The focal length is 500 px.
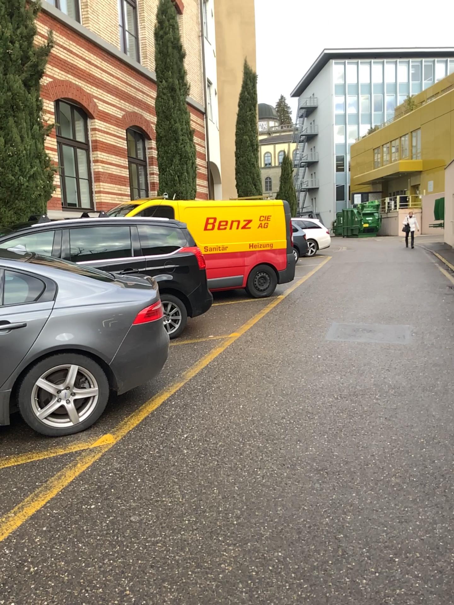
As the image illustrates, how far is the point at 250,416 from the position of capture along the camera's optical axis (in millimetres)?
3982

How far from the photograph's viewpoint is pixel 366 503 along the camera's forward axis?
8.93 ft

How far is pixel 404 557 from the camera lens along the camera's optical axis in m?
2.29

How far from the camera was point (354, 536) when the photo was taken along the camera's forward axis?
245 cm

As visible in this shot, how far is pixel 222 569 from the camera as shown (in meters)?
2.26

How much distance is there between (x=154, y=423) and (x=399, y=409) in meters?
1.94

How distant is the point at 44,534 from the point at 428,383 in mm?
3344

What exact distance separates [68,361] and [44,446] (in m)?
0.61

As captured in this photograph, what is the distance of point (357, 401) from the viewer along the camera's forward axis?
417 cm

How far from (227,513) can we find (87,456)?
3.85ft

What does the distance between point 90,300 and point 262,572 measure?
94.4 inches

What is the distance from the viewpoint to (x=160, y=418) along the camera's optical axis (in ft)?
13.1

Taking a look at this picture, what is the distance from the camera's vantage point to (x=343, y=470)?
3084mm

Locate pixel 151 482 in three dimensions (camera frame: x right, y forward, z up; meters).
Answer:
(-0.45, 3.02, -1.12)

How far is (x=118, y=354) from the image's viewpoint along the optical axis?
12.7 feet

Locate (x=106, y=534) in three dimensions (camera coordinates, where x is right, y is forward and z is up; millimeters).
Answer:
(-604, 2533, -1204)

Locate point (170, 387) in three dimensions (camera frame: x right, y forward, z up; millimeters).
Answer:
(-519, 4668, -854)

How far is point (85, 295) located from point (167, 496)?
1827 mm
